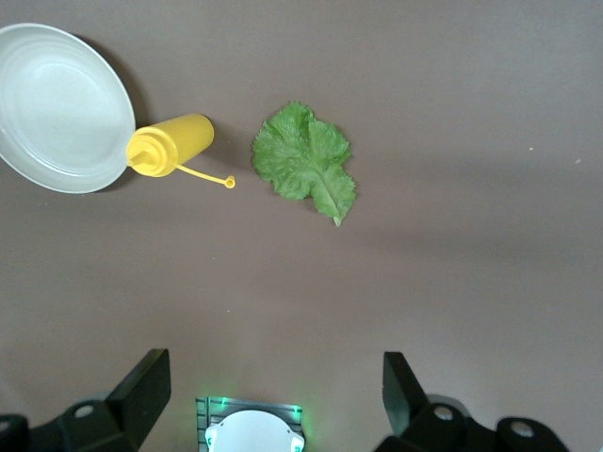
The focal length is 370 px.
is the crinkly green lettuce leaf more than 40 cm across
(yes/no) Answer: no
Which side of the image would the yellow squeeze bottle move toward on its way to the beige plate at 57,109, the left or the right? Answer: left
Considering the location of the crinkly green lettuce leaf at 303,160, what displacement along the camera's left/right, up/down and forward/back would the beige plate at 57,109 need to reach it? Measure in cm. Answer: right: 31.5 cm; down: 6.5 cm; forward: 0.3 cm
